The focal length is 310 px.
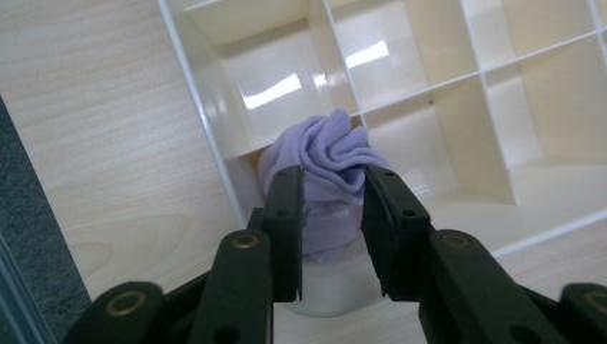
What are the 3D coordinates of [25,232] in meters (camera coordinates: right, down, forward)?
(-0.679, 0.148, 0.751)

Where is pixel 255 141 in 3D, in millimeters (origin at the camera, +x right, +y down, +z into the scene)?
(-28, -18, 180)

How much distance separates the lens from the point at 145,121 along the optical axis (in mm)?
175

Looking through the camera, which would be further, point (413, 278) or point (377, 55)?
point (377, 55)

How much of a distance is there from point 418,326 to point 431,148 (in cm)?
11.4

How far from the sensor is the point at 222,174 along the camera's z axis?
10.5 centimetres

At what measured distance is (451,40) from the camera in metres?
0.15

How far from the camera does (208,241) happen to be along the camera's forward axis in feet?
0.60

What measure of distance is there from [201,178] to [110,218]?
5.7 cm

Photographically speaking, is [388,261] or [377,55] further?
[377,55]

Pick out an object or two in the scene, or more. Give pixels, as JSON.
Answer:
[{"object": "small rolled cloth", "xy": [325, 178]}]

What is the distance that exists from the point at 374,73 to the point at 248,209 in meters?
0.12

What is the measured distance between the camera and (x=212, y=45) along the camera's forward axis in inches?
6.46

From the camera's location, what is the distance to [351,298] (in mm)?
113

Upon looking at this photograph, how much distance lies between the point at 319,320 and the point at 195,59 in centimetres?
16.4

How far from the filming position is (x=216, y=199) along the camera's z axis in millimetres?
182

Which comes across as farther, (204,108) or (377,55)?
(377,55)

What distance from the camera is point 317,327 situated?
0.635ft
